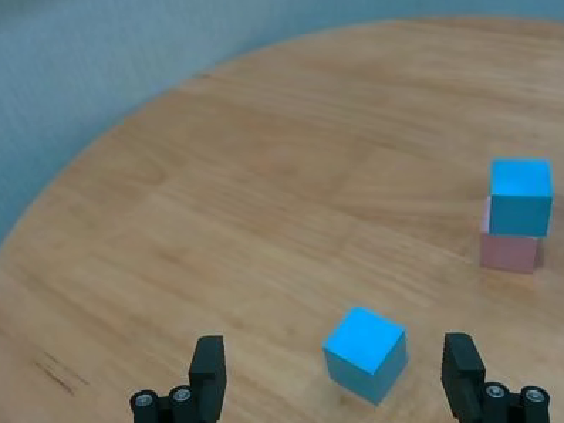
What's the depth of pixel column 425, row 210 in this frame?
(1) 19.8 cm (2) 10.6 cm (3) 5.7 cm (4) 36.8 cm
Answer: (4) 36.8 cm
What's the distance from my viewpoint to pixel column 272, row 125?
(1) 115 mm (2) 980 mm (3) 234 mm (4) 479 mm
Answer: (4) 479 mm
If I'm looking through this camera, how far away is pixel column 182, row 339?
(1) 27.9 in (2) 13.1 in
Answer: (2) 13.1 in
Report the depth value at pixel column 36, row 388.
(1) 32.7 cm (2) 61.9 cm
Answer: (1) 32.7 cm
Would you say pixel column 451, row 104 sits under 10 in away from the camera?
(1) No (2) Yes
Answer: (1) No
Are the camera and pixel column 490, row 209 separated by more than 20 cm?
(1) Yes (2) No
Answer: (1) Yes
